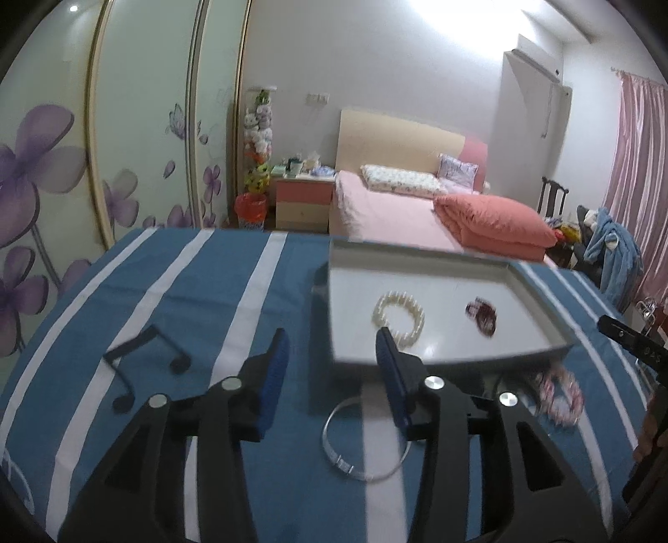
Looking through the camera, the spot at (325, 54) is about 1.57 m away.
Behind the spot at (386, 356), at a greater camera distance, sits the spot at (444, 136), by 1.85 m.
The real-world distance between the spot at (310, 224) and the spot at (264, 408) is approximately 2.04 m.
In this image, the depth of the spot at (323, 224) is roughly 2.06 m.
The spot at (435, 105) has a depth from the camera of 1.84 m.
